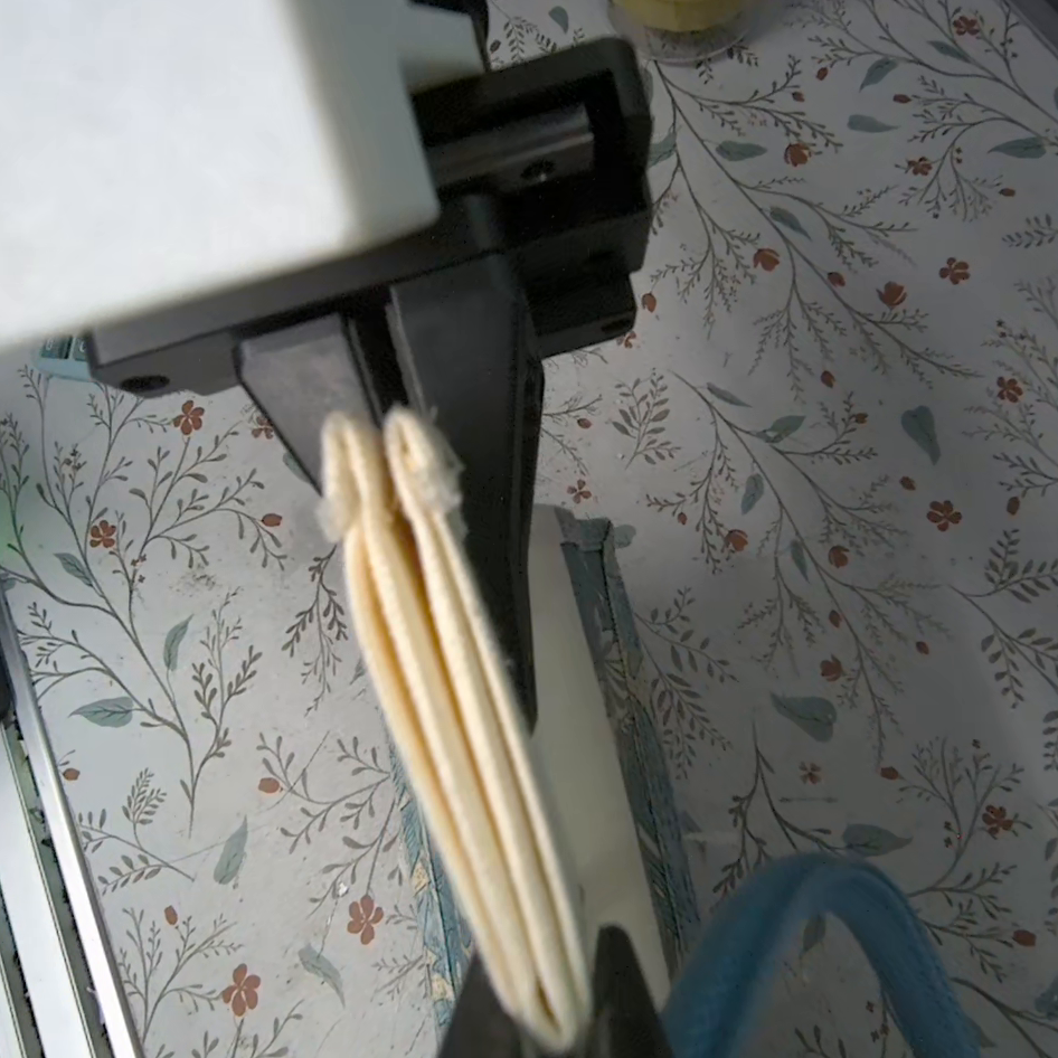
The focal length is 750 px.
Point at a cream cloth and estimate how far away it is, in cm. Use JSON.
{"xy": [390, 484], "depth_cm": 8.3}
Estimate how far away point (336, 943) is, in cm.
35.9
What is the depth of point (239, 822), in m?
0.376
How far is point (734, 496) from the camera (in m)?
0.408
